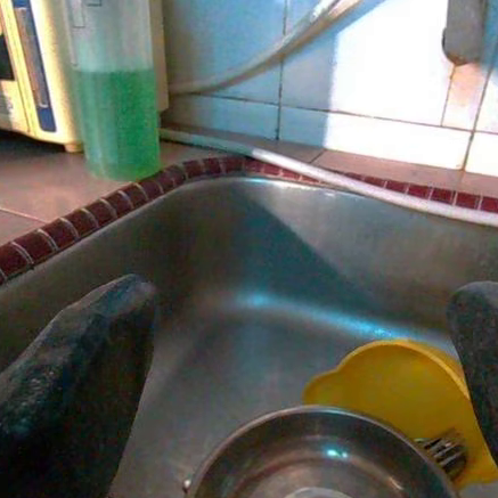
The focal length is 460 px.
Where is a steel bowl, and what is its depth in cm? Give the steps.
Position in the image: (320, 479)
Opposite edges: (196, 476), (447, 476)
Apparent size = 447 − 196 = 251 px
True size ≈ 16.1 cm
Depth = focal length × true size / apparent size = 460 × 16.1 / 251 = 29.5 cm
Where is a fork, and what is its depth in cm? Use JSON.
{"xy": [446, 449], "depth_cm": 31.1}
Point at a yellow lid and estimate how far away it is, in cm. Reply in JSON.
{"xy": [400, 388], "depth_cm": 32.9}
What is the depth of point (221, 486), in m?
0.305
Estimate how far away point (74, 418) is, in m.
0.062
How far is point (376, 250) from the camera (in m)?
0.406
